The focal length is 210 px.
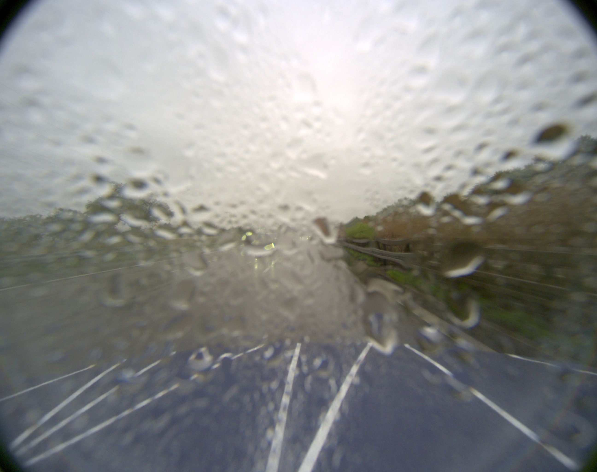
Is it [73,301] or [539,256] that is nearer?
[539,256]

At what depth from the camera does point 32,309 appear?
5208mm

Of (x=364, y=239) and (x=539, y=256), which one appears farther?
(x=364, y=239)

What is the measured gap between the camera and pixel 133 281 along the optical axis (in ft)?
27.5

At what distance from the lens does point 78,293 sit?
6817 mm

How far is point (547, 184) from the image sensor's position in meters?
25.6

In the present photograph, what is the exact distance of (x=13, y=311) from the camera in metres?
5.24

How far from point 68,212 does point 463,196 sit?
63.1 m

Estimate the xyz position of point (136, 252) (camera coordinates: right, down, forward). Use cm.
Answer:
(-1395, 122, 1792)

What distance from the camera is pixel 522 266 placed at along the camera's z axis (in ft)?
10.4

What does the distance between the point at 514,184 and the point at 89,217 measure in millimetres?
60453

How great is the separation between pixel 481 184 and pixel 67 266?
4960 cm

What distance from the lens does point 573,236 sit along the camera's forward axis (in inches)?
137

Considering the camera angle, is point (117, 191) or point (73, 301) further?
point (117, 191)

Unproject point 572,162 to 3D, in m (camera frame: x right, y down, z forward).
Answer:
(31.06, -8.56, 23.83)

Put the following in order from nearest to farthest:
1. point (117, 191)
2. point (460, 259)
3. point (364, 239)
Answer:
point (460, 259) < point (364, 239) < point (117, 191)

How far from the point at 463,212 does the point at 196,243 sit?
114ft

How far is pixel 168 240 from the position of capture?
2834 cm

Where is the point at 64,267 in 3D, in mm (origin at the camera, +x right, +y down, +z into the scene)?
(-14021, 1759, 12506)

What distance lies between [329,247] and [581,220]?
60.9 ft

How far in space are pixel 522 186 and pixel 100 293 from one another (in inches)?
1770

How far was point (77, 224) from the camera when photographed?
28094mm

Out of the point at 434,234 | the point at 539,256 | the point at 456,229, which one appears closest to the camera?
the point at 539,256
